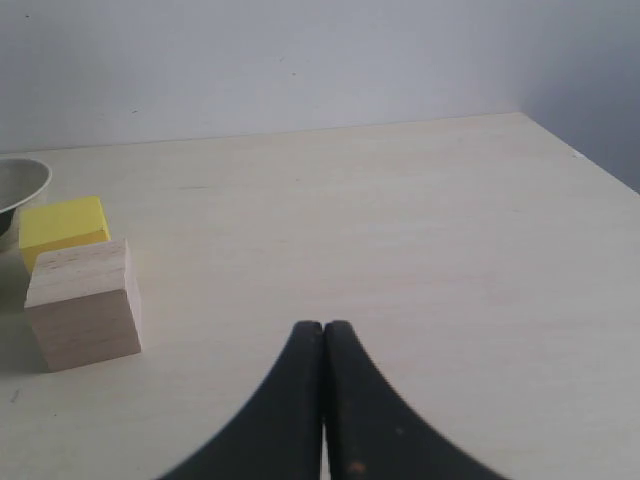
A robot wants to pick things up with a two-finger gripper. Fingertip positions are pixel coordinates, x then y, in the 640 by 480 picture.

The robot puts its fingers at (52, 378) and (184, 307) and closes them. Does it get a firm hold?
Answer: No

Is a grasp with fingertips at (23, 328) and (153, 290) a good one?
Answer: Yes

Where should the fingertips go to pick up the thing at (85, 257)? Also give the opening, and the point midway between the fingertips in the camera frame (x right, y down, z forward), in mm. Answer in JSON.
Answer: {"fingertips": [[25, 334], [149, 274]], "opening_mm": 88, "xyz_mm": [-162, 59, 355]}

